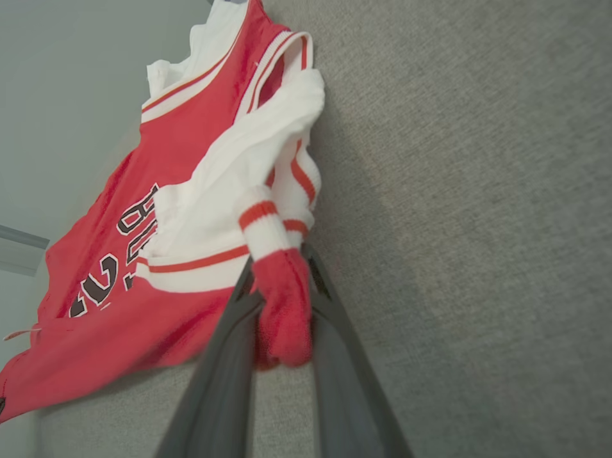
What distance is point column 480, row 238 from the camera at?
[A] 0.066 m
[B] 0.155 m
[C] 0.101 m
[C] 0.101 m
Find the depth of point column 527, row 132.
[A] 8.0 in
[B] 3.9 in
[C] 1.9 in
[B] 3.9 in
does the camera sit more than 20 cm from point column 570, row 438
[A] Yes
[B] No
[B] No
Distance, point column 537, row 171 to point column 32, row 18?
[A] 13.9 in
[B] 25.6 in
[B] 25.6 in
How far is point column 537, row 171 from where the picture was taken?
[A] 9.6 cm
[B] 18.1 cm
[A] 9.6 cm
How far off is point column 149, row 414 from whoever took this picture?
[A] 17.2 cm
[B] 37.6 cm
[A] 17.2 cm
